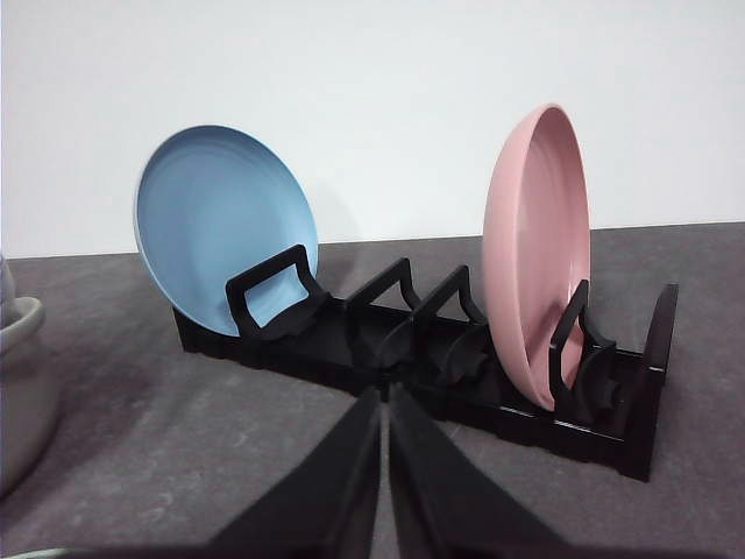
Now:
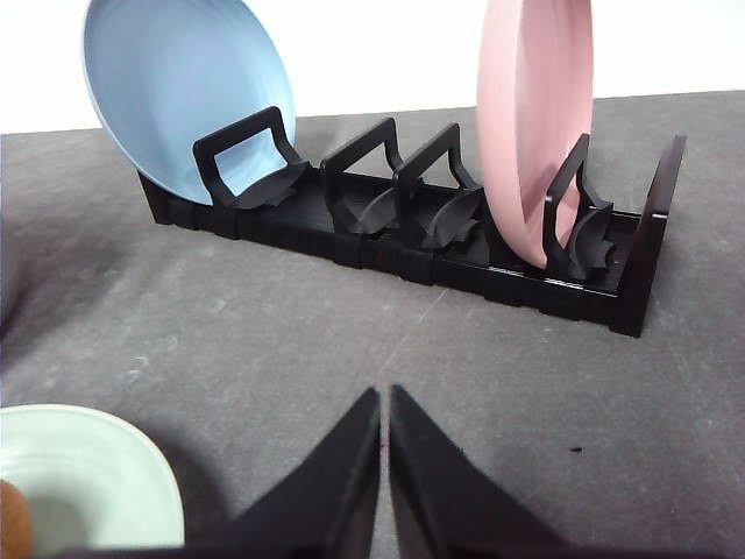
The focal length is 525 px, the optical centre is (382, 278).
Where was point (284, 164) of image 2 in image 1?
[306, 295]
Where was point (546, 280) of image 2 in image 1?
[555, 421]
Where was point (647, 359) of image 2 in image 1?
[657, 506]
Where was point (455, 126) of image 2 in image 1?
[465, 268]
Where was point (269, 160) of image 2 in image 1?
[292, 290]
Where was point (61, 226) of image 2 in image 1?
[95, 353]
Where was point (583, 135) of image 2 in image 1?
[582, 281]
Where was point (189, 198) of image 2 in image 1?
[217, 331]
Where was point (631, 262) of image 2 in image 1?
[634, 409]
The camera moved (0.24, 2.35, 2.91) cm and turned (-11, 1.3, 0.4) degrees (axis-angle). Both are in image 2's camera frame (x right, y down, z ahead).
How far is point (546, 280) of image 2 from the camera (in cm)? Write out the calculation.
In image 1: (555, 421)
Lens distortion: small
With the camera's turn undone = (555, 421) rotated by (11, -1.3, -0.4) degrees = (537, 315)
Disparity in y = 315 − 280 = 35 px
Pixels from centre = 315 − 278 = 37 px
Depth = (focal length × move down − pixels from centre × move ahead) ÷ disparity = (525 × 2.35 − 37 × 2.91) ÷ 35 = (1233.75 − 107.67) ÷ 35 = 1126.08 ÷ 35 = 32.2 cm
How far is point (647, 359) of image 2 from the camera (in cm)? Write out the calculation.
In image 1: (657, 506)
Lens distortion: small
With the camera's turn undone = (657, 506) rotated by (11, -1.3, -0.4) degrees = (627, 391)
Disparity in y = 391 − 359 = 32 px
Pixels from centre = 391 − 278 = 113 px
Depth = (focal length × move down − pixels from centre × move ahead) ÷ disparity = (525 × 2.35 − 113 × 2.91) ÷ 32 = (1233.75 − 328.83) ÷ 32 = 904.92 ÷ 32 = 28.3 cm
